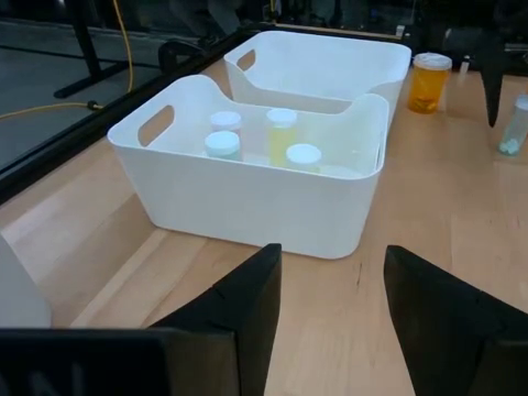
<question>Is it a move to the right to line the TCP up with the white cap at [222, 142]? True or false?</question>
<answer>false</answer>
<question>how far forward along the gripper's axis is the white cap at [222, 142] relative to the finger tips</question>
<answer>18.0 centimeters</answer>
